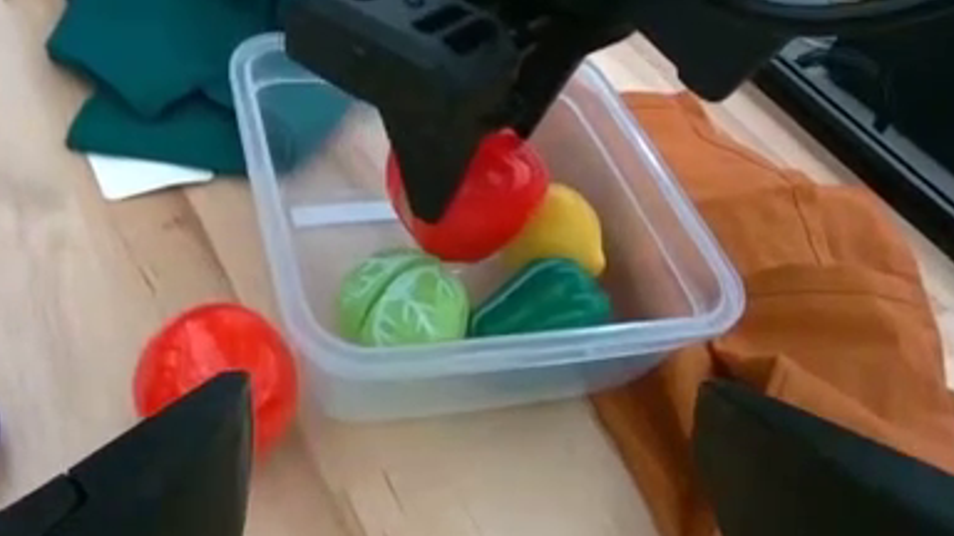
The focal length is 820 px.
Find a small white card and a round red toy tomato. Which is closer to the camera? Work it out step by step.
Small white card: pixel (127, 177), depth: about 35.9 cm
Round red toy tomato: pixel (219, 338), depth: about 26.4 cm
Depths: 26.4 < 35.9
Answer: round red toy tomato
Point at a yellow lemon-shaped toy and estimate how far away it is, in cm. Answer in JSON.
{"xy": [562, 234], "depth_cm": 33.7}
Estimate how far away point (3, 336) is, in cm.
29.7
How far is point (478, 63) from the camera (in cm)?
20.1
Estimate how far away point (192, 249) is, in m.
0.343
